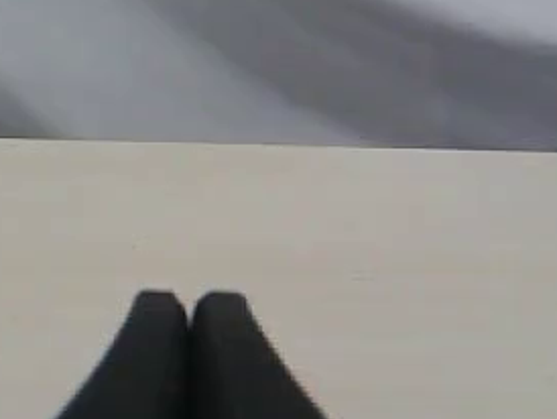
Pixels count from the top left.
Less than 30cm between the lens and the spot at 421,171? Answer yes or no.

no

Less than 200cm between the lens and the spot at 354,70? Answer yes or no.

yes

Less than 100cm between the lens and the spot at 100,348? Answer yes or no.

yes

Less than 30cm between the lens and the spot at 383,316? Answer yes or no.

no

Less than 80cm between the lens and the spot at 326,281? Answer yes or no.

yes

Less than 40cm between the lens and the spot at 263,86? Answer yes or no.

no

